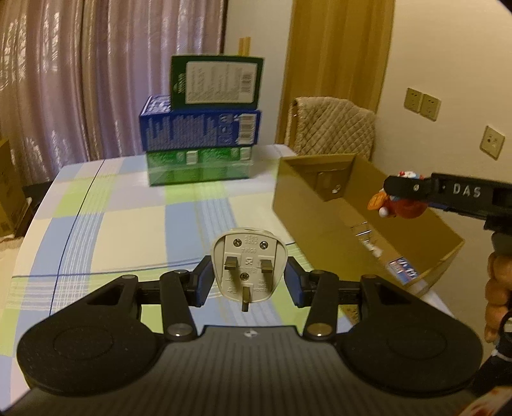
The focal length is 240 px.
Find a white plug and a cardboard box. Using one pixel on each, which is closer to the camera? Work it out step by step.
White plug: at (249, 259), depth ≈ 13.5 cm
Cardboard box: at (166, 129), depth ≈ 48.9 cm
Depths: 13.5 < 48.9
Answer: white plug
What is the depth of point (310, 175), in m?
0.51
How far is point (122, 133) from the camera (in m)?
1.32
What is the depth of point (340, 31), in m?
0.66
